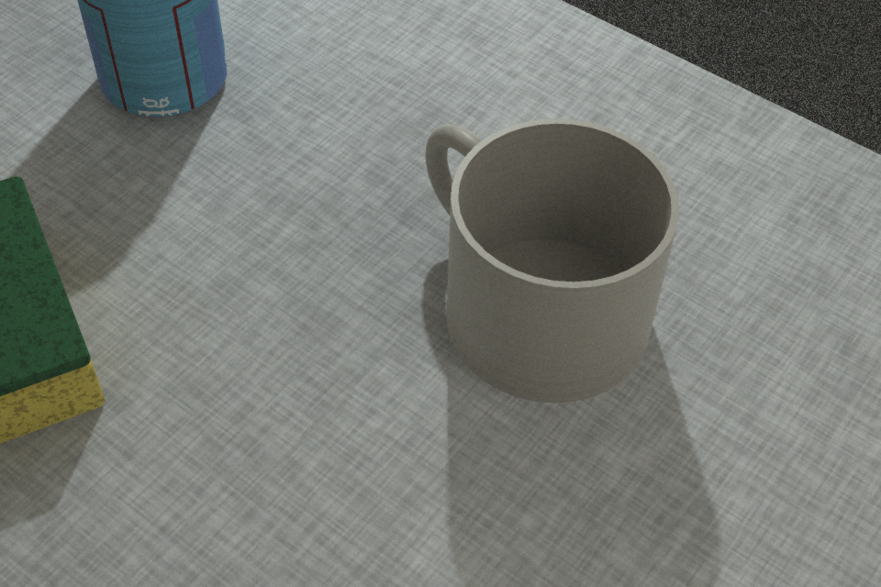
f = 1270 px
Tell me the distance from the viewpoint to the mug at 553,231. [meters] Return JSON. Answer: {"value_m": 0.586}
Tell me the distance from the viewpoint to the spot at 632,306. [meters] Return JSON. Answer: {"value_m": 0.502}
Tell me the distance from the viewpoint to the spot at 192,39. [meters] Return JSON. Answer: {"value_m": 0.608}
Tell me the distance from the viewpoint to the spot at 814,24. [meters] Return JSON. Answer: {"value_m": 2.116}
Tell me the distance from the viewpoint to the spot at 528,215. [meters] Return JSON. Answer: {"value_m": 0.576}
